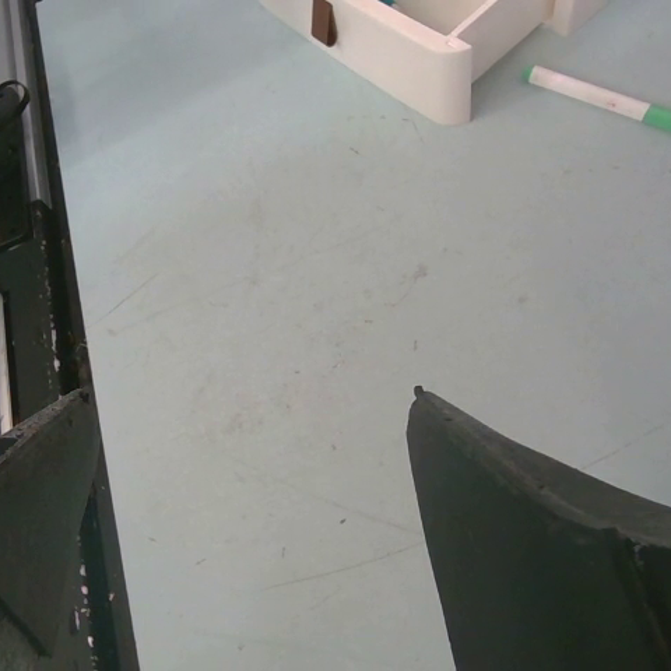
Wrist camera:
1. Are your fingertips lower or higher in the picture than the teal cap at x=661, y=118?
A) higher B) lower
B
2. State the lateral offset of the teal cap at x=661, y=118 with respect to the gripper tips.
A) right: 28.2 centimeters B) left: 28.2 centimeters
A
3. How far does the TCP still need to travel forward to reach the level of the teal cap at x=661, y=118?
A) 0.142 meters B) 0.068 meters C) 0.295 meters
C
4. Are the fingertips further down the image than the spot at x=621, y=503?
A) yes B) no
B
